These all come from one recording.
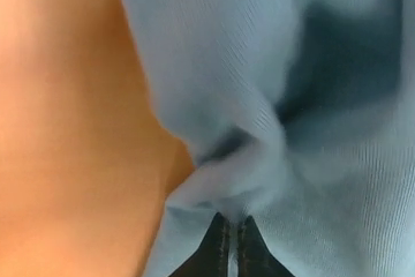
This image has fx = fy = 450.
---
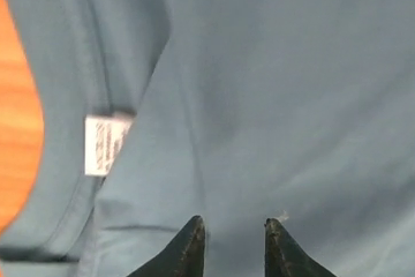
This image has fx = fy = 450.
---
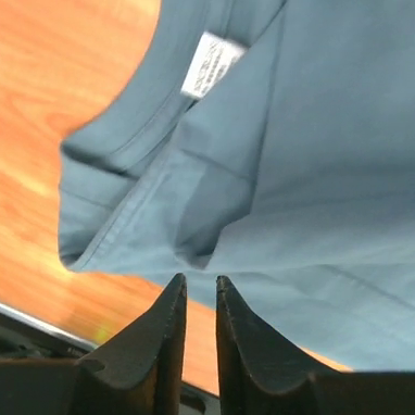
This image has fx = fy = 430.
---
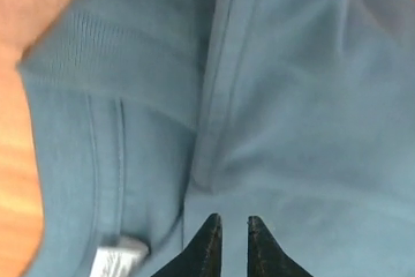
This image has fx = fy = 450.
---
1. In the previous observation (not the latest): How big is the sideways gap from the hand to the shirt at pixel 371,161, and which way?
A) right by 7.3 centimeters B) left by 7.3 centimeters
A
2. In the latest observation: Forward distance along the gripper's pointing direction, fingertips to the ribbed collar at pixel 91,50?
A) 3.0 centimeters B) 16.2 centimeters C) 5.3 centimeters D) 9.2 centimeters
A
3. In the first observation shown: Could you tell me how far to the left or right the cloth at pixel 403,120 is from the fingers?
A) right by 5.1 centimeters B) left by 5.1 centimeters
A
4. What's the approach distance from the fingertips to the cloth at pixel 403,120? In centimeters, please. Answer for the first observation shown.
1.7 centimeters
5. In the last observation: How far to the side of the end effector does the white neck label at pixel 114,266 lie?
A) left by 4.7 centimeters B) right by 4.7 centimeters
A
